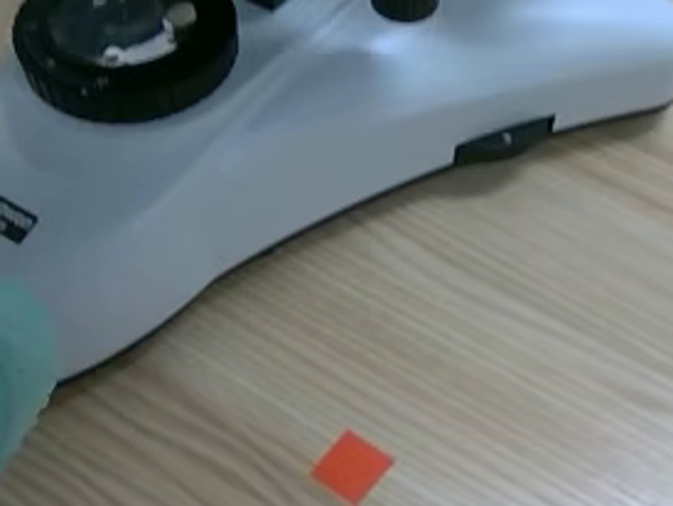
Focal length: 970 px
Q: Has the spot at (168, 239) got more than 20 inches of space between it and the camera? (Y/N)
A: N.
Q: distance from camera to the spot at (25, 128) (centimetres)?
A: 30.4 centimetres.
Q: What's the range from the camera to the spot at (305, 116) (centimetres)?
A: 31.3 centimetres.
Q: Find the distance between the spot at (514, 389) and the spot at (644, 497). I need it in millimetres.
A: 56 millimetres.
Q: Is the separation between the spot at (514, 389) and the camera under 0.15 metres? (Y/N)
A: N.
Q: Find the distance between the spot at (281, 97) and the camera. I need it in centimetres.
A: 31.0 centimetres.
